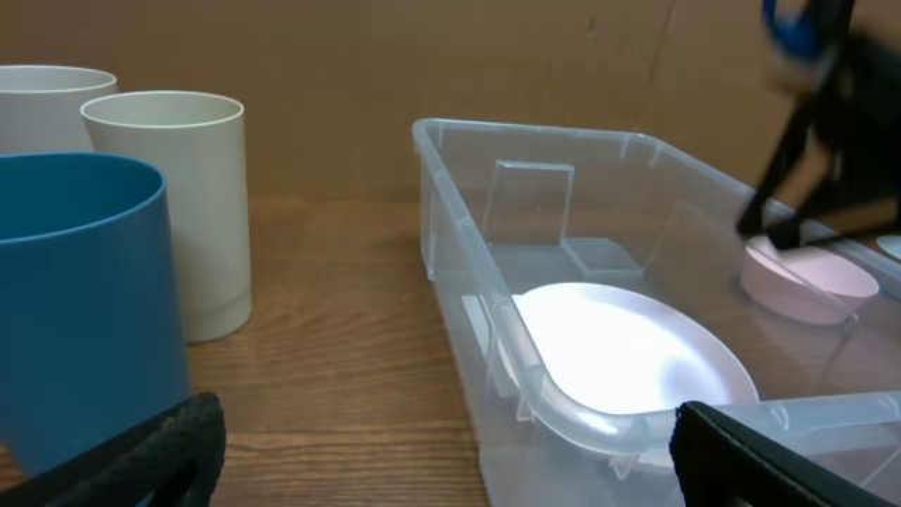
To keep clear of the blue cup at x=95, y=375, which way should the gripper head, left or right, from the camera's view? right
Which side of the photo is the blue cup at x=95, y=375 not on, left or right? right
